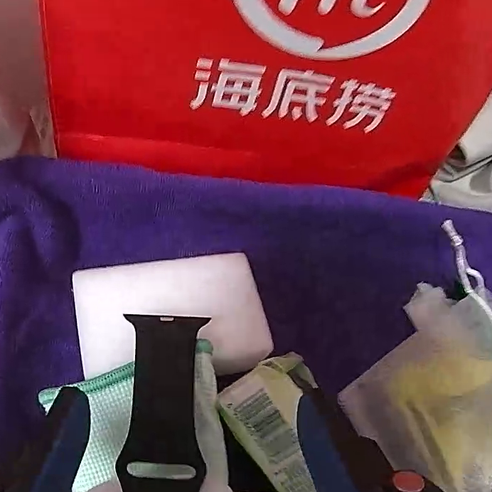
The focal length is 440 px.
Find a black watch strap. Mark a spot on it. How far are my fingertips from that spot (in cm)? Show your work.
Where the fingertips would meet: at (193, 399), depth ≈ 13.1 cm
Black watch strap: at (162, 446), depth ≈ 13.2 cm
Forward = object depth - fingertip depth = 13.2 - 13.1 = 0.1 cm
Right of the fingertips ≈ -1.0 cm
Down from the fingertips ≈ 1.6 cm
Distance = √(forward² + right² + down²) = √(0.1² + (-1.0)² + 1.6²) = 1.9 cm
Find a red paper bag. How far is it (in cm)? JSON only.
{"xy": [272, 6], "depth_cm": 14.3}
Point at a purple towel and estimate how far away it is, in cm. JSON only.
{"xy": [343, 247], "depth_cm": 24.3}
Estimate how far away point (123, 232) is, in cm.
21.7
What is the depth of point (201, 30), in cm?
15.3
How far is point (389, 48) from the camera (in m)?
0.157
